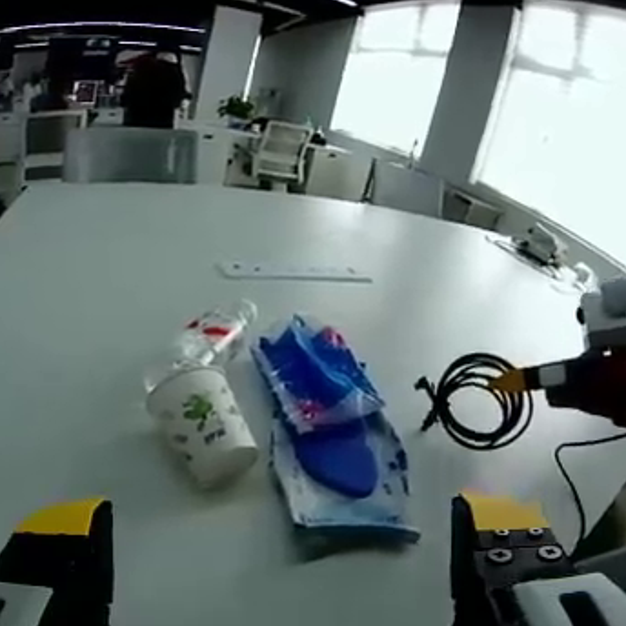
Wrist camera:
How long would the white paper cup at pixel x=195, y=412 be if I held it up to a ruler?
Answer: 9.1 cm
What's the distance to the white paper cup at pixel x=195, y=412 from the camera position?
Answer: 27.8 cm
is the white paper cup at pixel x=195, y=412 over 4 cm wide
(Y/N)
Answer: Y
